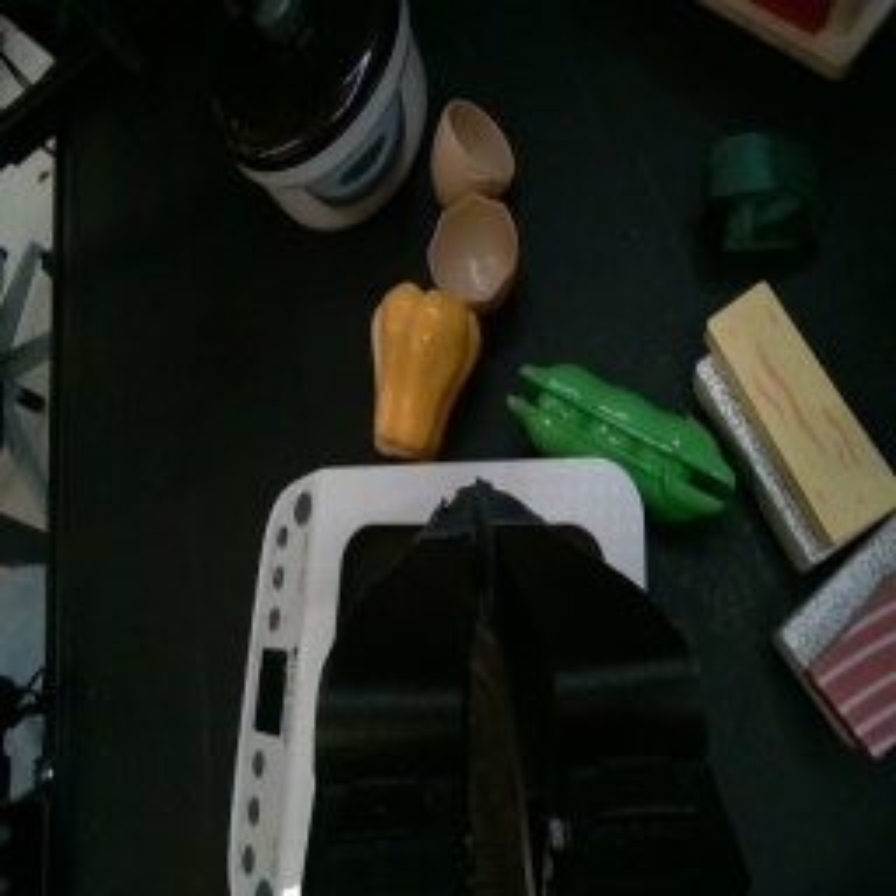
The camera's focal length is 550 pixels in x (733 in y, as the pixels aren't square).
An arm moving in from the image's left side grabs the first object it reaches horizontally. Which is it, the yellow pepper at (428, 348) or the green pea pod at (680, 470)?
The yellow pepper.
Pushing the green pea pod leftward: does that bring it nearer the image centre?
Yes.
